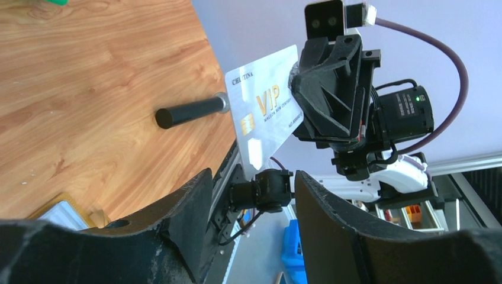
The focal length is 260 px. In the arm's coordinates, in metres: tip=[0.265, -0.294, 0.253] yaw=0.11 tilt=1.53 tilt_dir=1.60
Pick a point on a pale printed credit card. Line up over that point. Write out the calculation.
Pale printed credit card: pixel (267, 113)
Going straight down, the gripper lands at: (28, 226)
Offset right in the image ≈ -0.017 m (as if seen from straight overhead; perspective puts the point's pixel right of the landing spot)
Offset up in the image ≈ 0.026 m
Image right, in the arm's axes = (cos(yaw), sin(yaw)) = (cos(0.11), sin(0.11)) = (0.994, 0.110)
Image up, in the arm's axes = (-sin(yaw), cos(yaw)) = (-0.110, 0.994)
Move = offset right × image right + offset up × image up = -0.017 × (0.994, 0.110) + 0.026 × (-0.110, 0.994) = (-0.020, 0.024) m
New position = tip + move = (0.265, -0.294) + (-0.020, 0.024) = (0.245, -0.270) m
Length of the move = √((-0.020)² + 0.024²) = 0.031 m
Lined up already (within 0.02 m)? 0.031 ≥ 0.02, so no
